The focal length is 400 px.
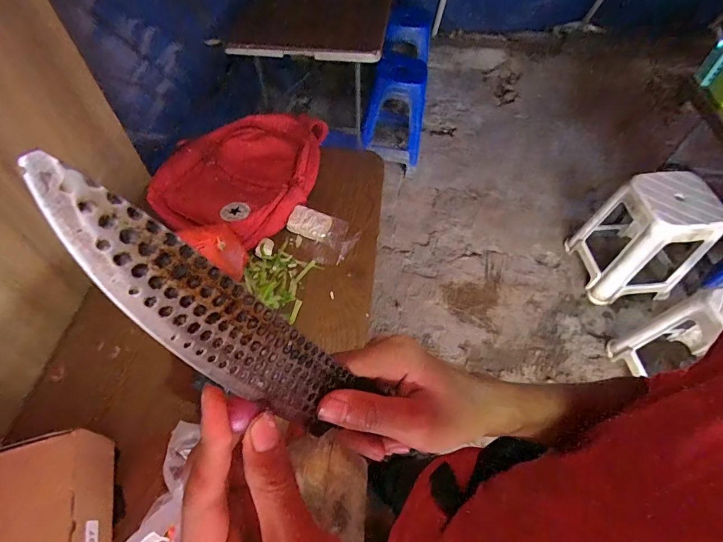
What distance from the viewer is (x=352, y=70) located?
5.578ft

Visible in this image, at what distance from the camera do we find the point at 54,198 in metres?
0.097

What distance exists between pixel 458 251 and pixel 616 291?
68.5cm

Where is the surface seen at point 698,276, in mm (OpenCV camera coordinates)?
(1490, 24, 1758)

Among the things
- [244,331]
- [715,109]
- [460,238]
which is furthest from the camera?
[460,238]

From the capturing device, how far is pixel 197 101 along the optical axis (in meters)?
1.462

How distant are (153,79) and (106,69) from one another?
8.71 inches

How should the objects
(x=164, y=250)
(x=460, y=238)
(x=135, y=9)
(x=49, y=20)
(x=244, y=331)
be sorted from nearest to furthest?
(x=164, y=250) < (x=244, y=331) < (x=49, y=20) < (x=135, y=9) < (x=460, y=238)

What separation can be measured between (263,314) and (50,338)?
0.987 meters

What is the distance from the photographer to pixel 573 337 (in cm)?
167.9

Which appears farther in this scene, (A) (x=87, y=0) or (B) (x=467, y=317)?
(B) (x=467, y=317)

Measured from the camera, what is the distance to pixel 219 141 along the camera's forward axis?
1091 mm

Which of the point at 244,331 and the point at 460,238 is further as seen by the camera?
the point at 460,238

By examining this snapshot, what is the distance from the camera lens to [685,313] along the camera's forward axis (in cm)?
131.5

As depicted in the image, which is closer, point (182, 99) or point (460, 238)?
point (182, 99)

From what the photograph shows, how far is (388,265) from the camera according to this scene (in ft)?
6.021

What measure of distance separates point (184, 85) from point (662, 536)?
1.652 meters

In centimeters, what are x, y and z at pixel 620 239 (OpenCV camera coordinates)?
(125.1, -15.0, 192.1)

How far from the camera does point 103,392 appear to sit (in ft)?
2.484

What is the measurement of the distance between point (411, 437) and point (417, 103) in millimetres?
1939

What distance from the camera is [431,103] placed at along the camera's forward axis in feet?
8.829

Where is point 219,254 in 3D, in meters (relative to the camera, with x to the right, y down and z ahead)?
(-0.288, -0.034, 0.808)

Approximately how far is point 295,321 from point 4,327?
0.564 m
